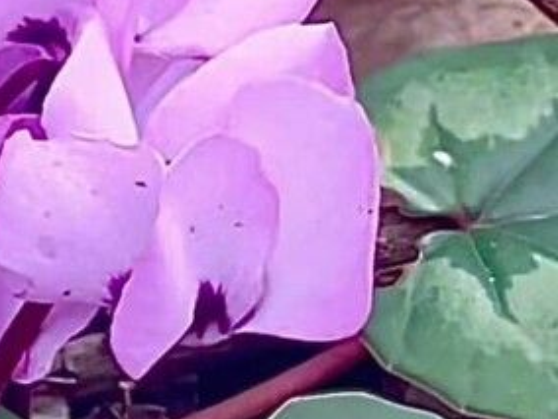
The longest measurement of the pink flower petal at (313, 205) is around 20 millimeters.
